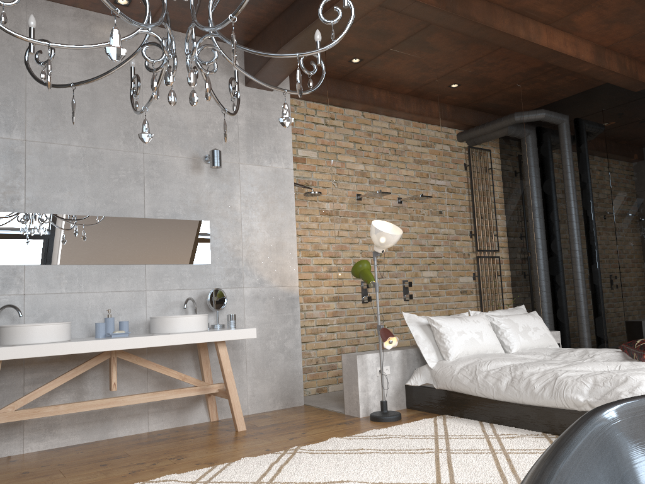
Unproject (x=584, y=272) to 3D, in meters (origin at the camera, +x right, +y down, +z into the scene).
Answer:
(3.13, 0.37, 6.68)

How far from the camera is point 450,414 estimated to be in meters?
4.36

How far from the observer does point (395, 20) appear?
4.91 m

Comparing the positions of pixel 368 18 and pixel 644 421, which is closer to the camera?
pixel 644 421

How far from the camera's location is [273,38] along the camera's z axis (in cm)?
479

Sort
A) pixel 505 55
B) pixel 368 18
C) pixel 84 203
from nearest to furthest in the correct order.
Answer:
pixel 84 203
pixel 368 18
pixel 505 55

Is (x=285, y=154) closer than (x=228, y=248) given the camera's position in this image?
No

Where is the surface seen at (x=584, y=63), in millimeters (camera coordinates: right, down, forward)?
(2582, -1758, 5499)

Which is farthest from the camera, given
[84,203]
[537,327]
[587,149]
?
[587,149]

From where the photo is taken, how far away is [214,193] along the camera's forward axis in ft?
16.1

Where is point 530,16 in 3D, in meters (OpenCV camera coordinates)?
(1.85, -2.00, 4.96)

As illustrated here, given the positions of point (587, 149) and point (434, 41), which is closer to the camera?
point (434, 41)

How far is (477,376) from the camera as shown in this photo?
4.18 metres

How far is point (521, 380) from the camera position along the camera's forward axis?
12.7 ft

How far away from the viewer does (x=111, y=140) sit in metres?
4.47

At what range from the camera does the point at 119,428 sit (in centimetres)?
425

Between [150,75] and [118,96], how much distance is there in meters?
0.35

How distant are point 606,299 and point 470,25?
3.84 m

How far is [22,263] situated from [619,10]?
5.33 meters

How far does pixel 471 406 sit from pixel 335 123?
262 cm

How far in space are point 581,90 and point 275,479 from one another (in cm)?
606

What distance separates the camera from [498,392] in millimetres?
3966

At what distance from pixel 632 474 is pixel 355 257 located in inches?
135
